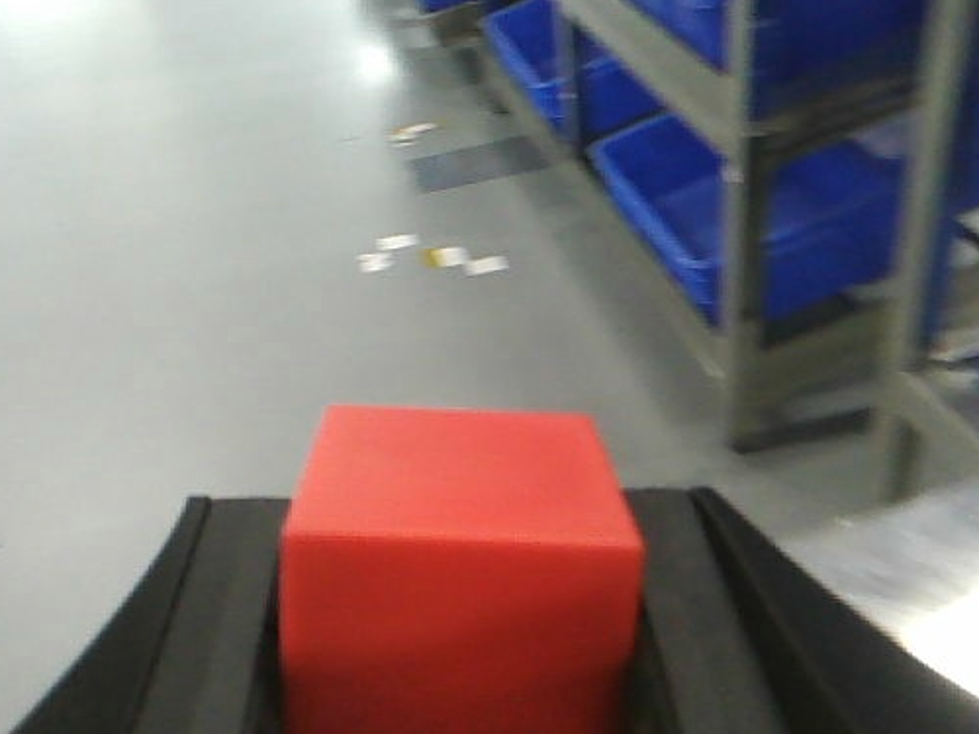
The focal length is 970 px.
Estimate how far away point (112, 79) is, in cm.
304.2
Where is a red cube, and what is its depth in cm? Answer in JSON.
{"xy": [461, 547], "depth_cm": 8.8}
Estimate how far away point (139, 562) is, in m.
1.504
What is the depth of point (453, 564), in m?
0.089
